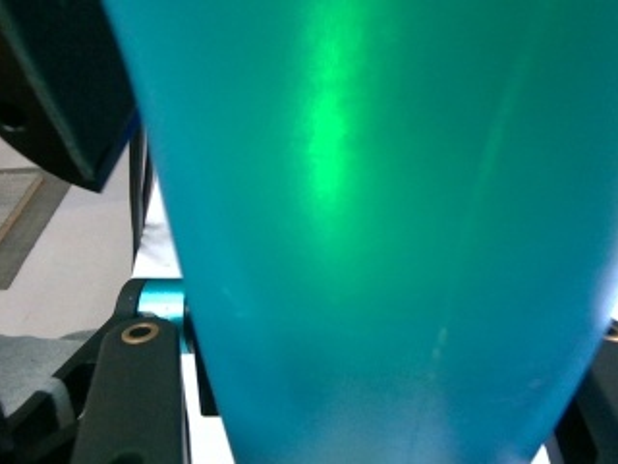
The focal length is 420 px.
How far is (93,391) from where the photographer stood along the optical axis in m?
0.060

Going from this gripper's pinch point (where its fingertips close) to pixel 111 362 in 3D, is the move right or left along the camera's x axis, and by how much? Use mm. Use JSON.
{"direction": "left", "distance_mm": 38}

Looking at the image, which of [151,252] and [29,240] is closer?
[151,252]

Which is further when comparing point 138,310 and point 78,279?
point 78,279

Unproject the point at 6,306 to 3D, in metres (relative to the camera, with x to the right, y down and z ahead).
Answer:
(-0.793, 0.195, 1.078)

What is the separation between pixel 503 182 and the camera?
38 millimetres

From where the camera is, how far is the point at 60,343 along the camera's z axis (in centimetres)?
33.8

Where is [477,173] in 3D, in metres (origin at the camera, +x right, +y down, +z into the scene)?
(0.015, -0.005, 0.038)

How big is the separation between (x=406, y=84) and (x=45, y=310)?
1.257 meters

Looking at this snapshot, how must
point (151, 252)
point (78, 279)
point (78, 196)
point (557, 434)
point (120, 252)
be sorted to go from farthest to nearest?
point (78, 196), point (120, 252), point (78, 279), point (151, 252), point (557, 434)

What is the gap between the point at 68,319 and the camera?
3.416 ft

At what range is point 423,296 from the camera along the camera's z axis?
0.148 ft

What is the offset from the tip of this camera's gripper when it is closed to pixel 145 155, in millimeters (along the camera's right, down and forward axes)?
(-135, -66, 213)

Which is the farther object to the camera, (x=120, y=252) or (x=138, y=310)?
(x=120, y=252)

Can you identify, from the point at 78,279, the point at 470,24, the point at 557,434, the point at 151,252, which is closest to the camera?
the point at 470,24

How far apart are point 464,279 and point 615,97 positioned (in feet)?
0.067

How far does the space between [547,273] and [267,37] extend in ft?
0.118

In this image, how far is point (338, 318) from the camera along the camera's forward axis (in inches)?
1.86

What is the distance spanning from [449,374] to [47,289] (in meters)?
1.303

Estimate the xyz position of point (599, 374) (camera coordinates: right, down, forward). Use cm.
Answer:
(4.5, 2.2, 6.5)

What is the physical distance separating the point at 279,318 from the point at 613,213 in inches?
1.42

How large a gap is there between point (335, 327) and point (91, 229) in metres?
1.440

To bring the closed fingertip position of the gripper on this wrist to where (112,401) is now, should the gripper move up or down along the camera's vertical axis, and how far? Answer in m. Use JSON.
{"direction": "down", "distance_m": 0.017}

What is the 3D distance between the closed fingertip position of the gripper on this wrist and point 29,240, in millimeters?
1452

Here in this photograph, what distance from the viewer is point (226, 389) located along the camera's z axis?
6.3cm

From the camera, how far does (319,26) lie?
3.3cm

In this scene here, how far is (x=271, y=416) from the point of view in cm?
6.0
